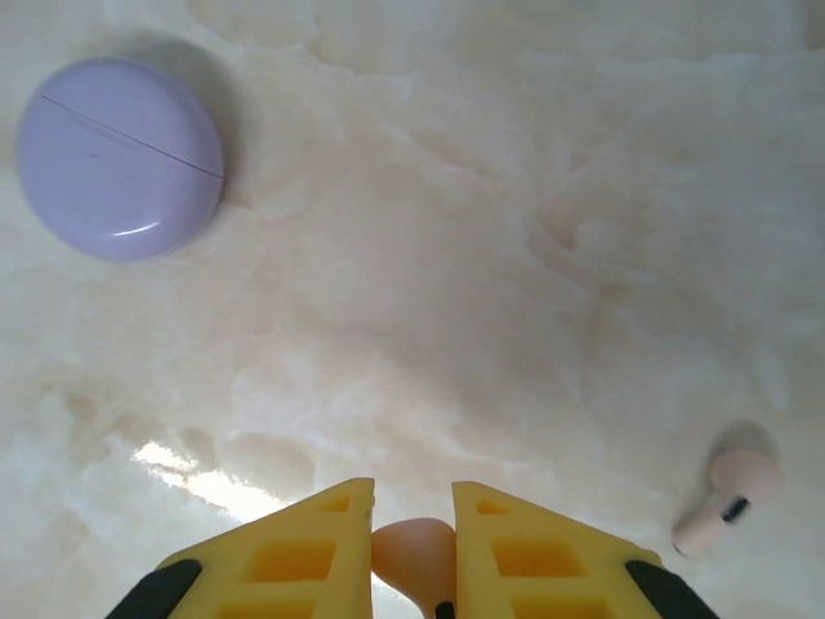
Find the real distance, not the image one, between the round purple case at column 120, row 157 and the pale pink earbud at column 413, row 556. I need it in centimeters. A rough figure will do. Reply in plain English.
A straight line from the round purple case to the pale pink earbud would be 11 centimetres long.
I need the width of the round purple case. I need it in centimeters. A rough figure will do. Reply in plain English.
To fit around the round purple case, the fingers should spread 5 centimetres.
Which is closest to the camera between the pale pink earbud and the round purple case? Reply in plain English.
Of the pale pink earbud and the round purple case, the lower depth value goes to the pale pink earbud.
